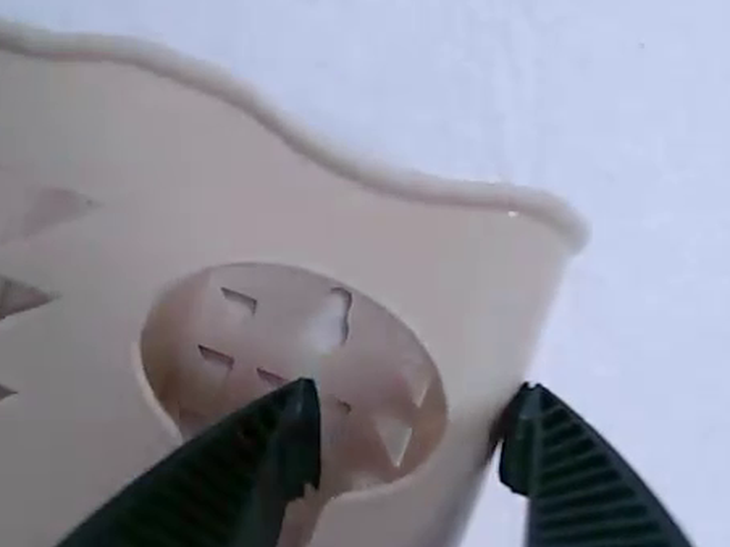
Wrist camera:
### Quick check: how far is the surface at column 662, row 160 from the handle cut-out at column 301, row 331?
4.4 in.

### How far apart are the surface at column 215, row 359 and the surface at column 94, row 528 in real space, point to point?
2.9 in.

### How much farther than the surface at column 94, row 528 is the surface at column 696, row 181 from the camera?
4.6 in.

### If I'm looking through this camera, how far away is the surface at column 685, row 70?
8.1 in.

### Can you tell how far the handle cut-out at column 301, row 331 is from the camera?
6.3 in.

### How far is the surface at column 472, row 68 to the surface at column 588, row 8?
1.5 in.

